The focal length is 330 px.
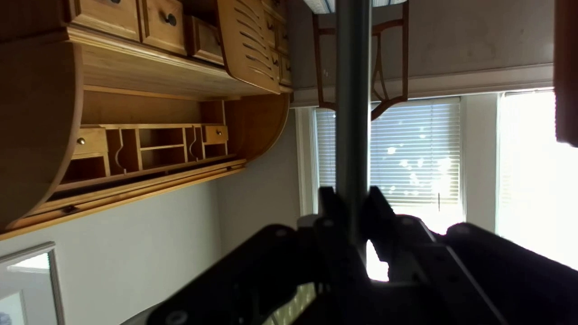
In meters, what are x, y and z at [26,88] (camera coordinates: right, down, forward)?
(-0.549, -0.158, 0.688)

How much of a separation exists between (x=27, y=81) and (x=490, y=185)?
5.070ft

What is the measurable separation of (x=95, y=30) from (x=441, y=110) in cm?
129.2

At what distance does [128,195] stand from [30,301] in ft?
1.449

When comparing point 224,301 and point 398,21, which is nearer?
point 224,301

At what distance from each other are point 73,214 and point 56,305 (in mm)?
437

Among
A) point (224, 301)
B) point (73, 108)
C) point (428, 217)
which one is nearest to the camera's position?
point (224, 301)

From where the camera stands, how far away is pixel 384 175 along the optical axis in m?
1.574

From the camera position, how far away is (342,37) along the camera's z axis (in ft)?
0.483

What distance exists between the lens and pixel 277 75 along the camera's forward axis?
1465 millimetres

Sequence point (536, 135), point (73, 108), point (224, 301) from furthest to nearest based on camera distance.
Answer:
point (536, 135) > point (73, 108) > point (224, 301)

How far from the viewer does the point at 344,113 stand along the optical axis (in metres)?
0.153

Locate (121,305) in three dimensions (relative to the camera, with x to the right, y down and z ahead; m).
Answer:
(-0.705, 0.585, 1.373)

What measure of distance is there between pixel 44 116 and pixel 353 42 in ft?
2.510

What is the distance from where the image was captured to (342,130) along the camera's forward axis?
0.508ft

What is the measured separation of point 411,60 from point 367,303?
1501mm

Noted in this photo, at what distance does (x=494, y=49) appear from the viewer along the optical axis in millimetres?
1304

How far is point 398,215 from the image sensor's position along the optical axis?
134 millimetres

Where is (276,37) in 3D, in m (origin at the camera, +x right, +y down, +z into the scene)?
(-0.069, -0.570, 1.480)

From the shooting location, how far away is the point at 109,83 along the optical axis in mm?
1075

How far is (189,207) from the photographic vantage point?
1746mm

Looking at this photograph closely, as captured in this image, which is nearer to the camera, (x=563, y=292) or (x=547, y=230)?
(x=563, y=292)

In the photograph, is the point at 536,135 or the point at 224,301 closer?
the point at 224,301
